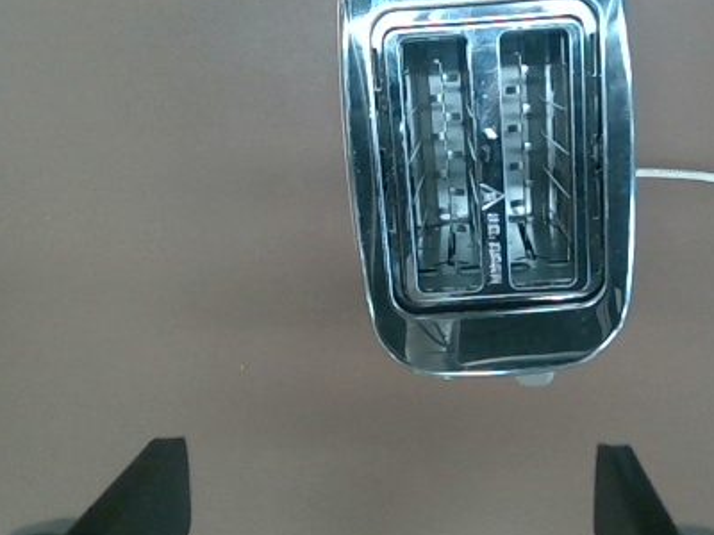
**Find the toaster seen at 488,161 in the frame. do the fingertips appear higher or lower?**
Lower

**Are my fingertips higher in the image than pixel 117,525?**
Yes

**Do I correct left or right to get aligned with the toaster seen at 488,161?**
Right

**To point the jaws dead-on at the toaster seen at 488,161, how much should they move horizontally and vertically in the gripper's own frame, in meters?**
Right: 0.038m / up: 0.059m

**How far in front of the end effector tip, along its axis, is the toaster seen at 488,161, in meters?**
0.233m

